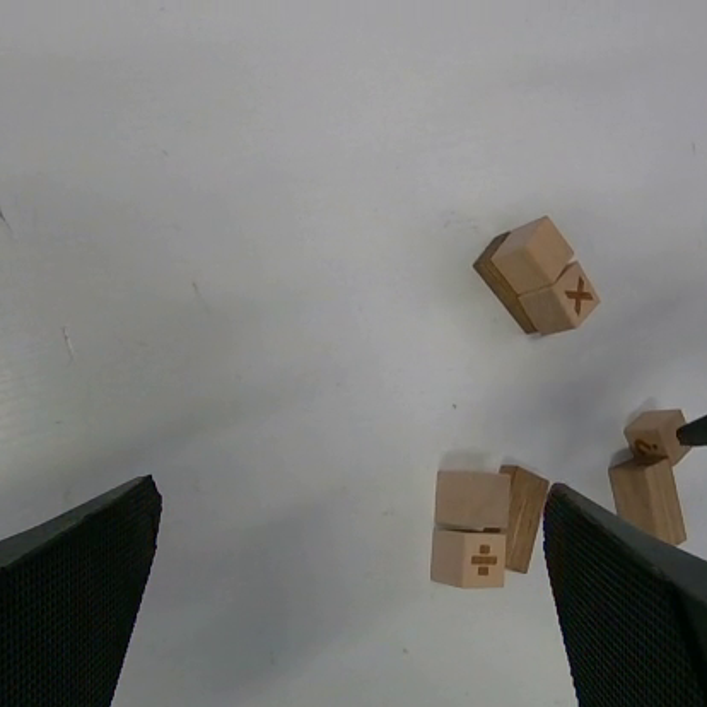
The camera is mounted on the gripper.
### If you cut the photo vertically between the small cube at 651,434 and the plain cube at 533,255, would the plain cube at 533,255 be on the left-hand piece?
Yes

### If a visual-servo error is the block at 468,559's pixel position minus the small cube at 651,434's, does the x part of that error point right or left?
Left

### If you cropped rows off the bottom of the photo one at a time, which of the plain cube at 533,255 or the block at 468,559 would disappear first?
The block

